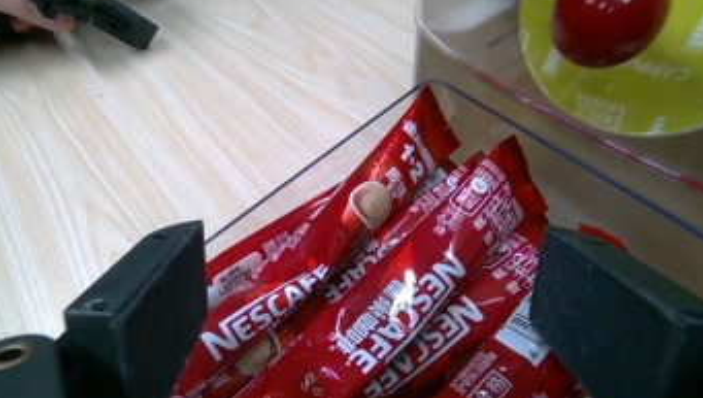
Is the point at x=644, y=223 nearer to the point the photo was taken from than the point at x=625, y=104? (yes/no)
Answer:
No
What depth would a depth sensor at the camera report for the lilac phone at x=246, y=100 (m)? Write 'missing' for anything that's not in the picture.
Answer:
missing
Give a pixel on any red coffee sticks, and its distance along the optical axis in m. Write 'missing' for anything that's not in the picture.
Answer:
x=384, y=318, 0.114m
